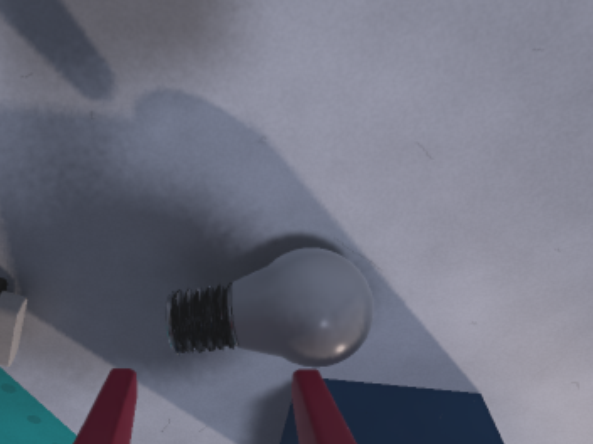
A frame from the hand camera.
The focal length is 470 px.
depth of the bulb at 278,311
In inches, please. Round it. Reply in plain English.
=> The bulb at 278,311 is at a depth of 4 inches.
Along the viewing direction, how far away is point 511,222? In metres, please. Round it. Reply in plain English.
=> The camera is separated from point 511,222 by 0.13 metres.
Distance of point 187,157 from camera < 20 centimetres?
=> Yep.
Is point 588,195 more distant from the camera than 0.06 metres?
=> Yep.
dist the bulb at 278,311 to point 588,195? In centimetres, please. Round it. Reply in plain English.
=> The Euclidean distance from the bulb at 278,311 to point 588,195 measures 8 centimetres.
